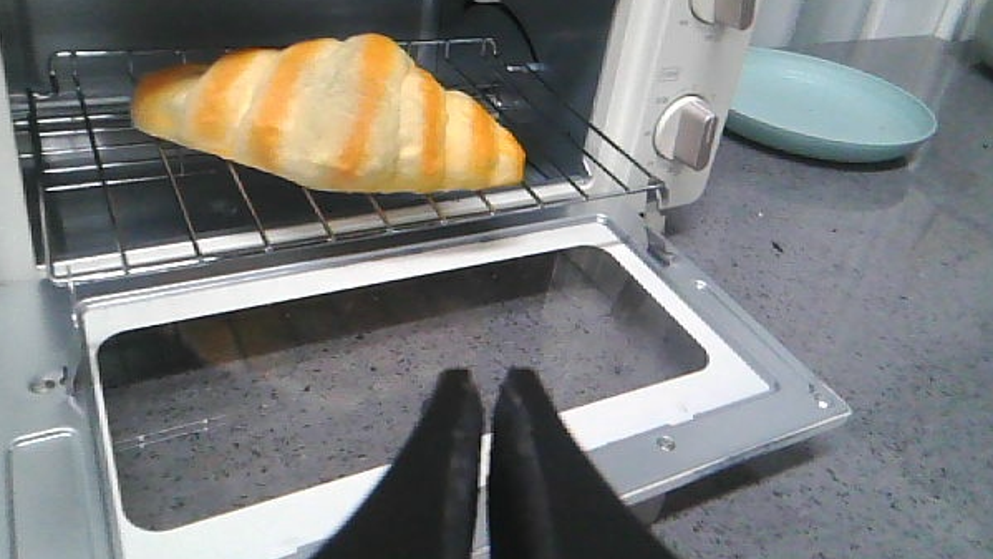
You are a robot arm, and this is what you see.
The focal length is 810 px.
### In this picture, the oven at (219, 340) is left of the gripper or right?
left

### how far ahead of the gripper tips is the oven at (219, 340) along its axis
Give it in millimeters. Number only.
218

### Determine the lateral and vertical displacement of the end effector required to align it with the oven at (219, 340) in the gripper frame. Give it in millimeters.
left by 116, down by 113

